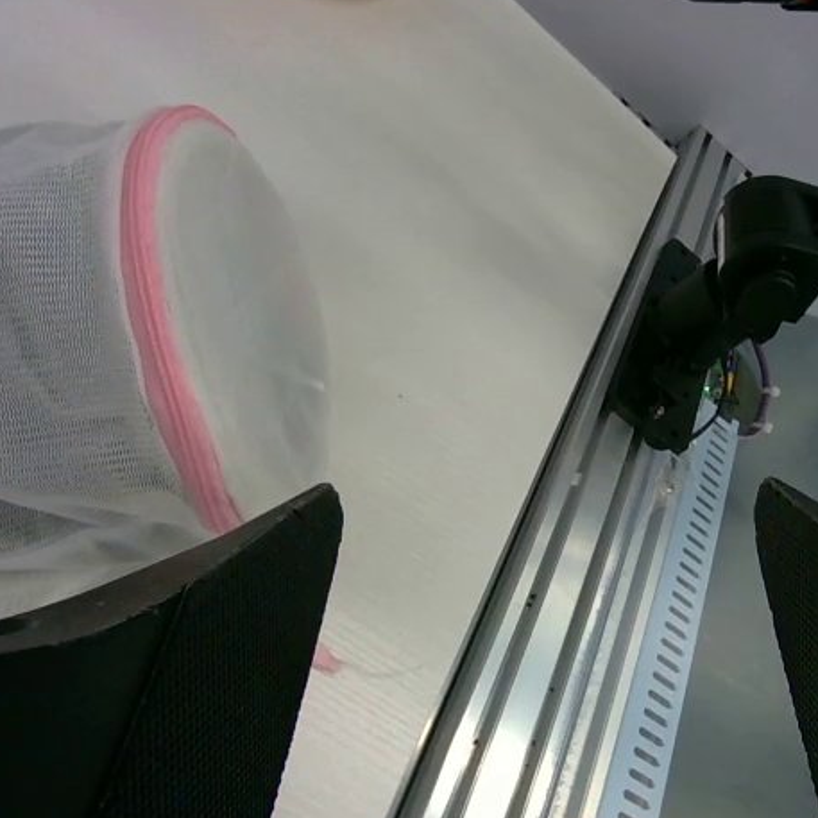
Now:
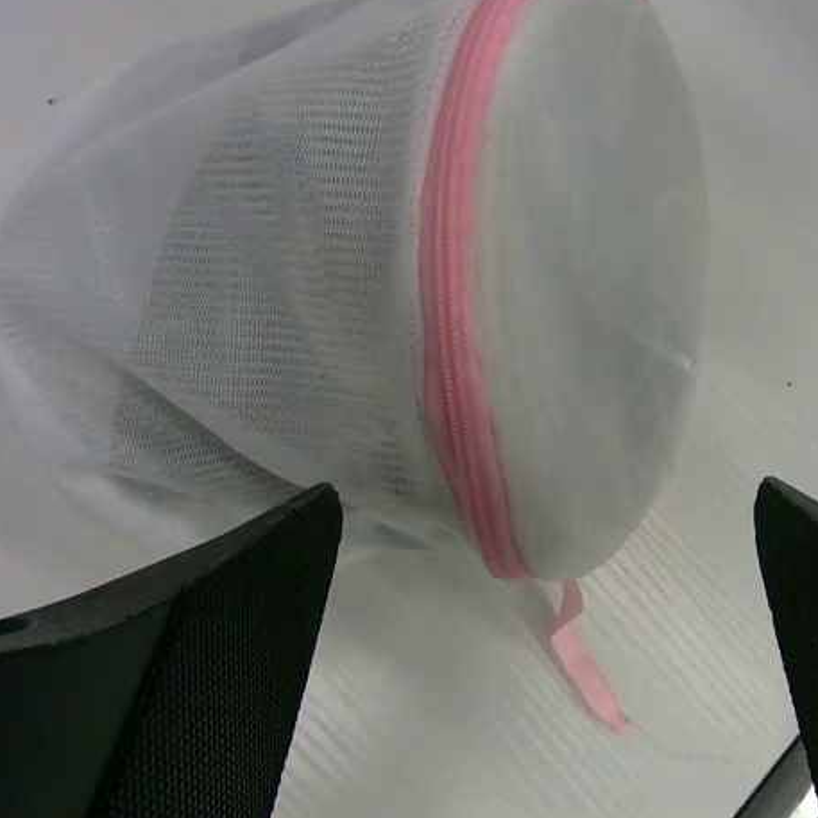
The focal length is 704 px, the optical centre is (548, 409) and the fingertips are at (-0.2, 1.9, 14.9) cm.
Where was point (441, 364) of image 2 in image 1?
[162, 394]
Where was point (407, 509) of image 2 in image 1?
[171, 509]
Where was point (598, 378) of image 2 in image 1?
[262, 395]
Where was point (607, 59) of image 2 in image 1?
[222, 178]
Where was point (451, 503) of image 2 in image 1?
[189, 499]
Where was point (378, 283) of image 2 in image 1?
[96, 339]
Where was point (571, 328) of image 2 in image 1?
[237, 361]
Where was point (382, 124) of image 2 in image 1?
[74, 228]
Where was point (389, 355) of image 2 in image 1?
[118, 399]
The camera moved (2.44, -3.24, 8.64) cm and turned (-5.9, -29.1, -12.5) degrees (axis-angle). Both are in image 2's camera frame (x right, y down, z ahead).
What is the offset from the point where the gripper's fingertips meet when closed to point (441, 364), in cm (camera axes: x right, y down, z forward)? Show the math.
Same point in image 1: (162, 394)
Lens distortion: small
Without the rotation = (162, 394) rotated by (5.9, 29.1, 12.5) degrees = (567, 289)
Parallax in x = 567 - 441 = 126 px
Pixels from centre = 567 - 548 = 19 px
Depth = (focal length * move right - pixels from centre * move ahead) / parallax = (704 * 2.44 - 19 * 8.64) / 126 = (1717.76 - 164.16) / 126 = 1553.6 / 126 = 12.3 cm
Right of the camera = (x - centre x) * depth / focal length = (441 - 548) * 12.3 / 704 = -1.9 cm
Down from the camera = (y - centre y) * depth / focal length = (364 - 409) * 12.3 / 704 = -0.8 cm
Offset = (right, down, depth) - fingertips = (-1.9, -0.8, 12.3) - (-0.2, 1.9, 14.9) = (-1.7, -2.7, -2.6) cm
Between the fingers? no
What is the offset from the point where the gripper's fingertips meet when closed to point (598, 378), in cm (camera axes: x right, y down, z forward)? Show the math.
Same point in image 1: (262, 395)
Lens distortion: small
Without the rotation = (262, 395) rotated by (5.9, 29.1, 12.5) degrees = (648, 304)
Parallax in y = 304 - 378 = -74 px
Pixels from centre = 304 - 409 = -105 px
Depth = (focal length * move down - pixels from centre * move ahead) / parallax = (704 * (-3.24) - (-105) * 8.64) / (-74) = (-2280.96 - (-907.2)) / (-74) = -1373.76 / (-74) = 18.6 cm
Right of the camera = (x - centre x) * depth / focal length = (598 - 548) * 18.6 / 704 = 1.3 cm
Down from the camera = (y - centre y) * depth / focal length = (378 - 409) * 18.6 / 704 = -0.8 cm
Offset = (right, down, depth) - fingertips = (1.3, -0.8, 18.6) - (-0.2, 1.9, 14.9) = (1.5, -2.7, 3.7) cm
Between the fingers? no
